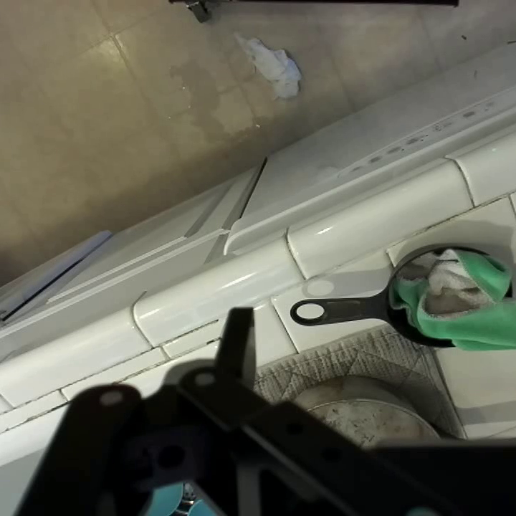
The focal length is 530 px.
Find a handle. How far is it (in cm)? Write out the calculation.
Position in the image: (342, 309)
Edges: (290, 313), (385, 307)
Span in pixels = sqrt((385 - 290)^2 + (313 - 307)^2) = 95 px
Physical span: about 8.5 cm
Distance from the camera = focal length * physical span / span in pixels = 530 * 8.5 / 95 = 47.4 cm
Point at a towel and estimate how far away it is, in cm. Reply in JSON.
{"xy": [451, 285], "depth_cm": 45.8}
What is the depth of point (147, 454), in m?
0.111
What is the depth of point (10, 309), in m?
0.826
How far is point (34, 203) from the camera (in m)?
1.423
